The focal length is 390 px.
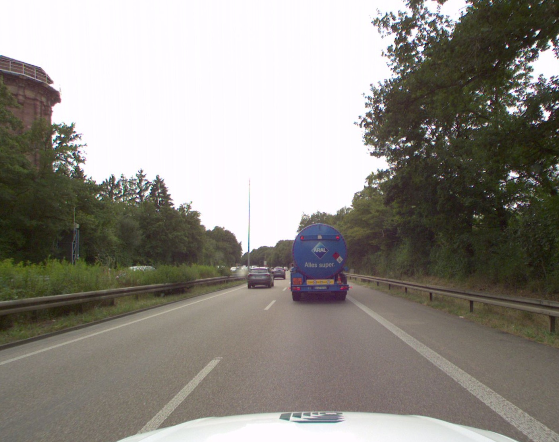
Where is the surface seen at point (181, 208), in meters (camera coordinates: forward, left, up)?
(80.75, 19.59, 2.13)

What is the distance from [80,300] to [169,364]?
696 cm

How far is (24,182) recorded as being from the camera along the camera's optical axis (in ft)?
111

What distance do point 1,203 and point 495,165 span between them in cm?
3601

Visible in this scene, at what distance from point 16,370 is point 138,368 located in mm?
1842

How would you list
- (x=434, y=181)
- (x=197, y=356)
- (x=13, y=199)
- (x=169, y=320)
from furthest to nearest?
(x=13, y=199) → (x=434, y=181) → (x=169, y=320) → (x=197, y=356)

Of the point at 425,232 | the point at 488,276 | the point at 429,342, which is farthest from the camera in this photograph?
the point at 425,232

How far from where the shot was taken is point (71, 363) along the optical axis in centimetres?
634

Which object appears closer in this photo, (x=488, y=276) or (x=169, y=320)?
(x=169, y=320)

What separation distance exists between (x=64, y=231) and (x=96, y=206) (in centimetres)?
709

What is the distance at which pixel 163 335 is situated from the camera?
8827 millimetres

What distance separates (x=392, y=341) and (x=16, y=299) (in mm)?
8523

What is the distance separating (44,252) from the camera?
35396 millimetres

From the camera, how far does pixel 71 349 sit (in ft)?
24.6

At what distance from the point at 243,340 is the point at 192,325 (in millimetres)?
2948

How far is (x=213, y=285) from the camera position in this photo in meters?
29.2

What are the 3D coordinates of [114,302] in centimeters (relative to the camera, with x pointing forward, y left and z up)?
(1432, 600, -300)

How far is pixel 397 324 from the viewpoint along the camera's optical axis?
9560 millimetres

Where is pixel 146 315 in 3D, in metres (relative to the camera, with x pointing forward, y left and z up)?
(12.95, 4.43, -3.17)

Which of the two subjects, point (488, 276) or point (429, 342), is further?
point (488, 276)

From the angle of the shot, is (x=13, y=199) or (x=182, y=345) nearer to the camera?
(x=182, y=345)

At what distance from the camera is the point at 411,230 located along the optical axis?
29.9m

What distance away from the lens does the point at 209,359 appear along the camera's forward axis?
628 cm
